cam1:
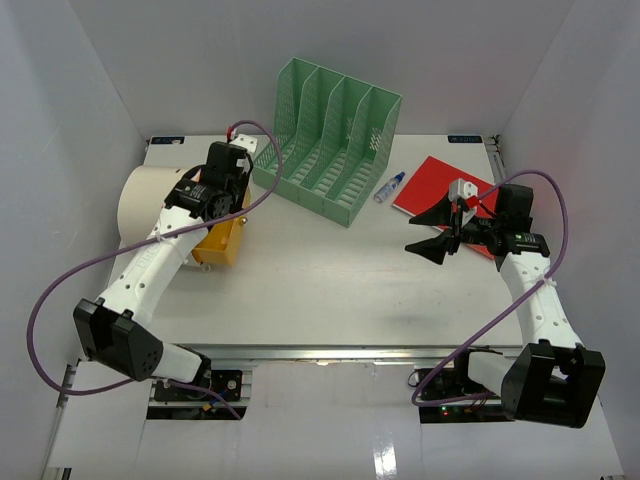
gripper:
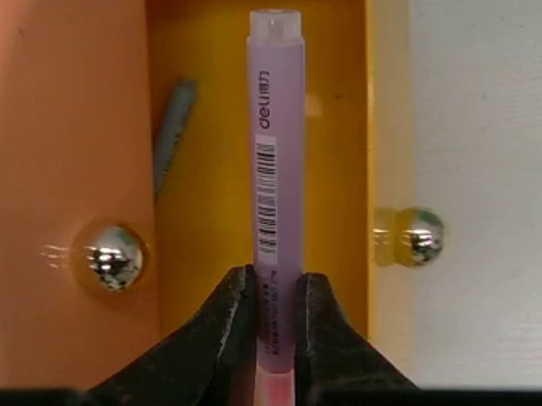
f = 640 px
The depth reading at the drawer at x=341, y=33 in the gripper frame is 26.6 centimetres.
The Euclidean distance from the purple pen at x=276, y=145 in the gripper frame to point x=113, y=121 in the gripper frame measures 9.3 centimetres.
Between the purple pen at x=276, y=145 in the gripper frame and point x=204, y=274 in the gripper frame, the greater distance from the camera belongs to point x=204, y=274 in the gripper frame.
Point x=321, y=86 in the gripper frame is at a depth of 27.3 centimetres.
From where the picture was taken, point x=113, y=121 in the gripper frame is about 20.4 centimetres away.
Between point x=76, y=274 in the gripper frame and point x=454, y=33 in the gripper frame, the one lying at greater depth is point x=454, y=33 in the gripper frame.
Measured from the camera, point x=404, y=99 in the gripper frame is 24.0 centimetres away.
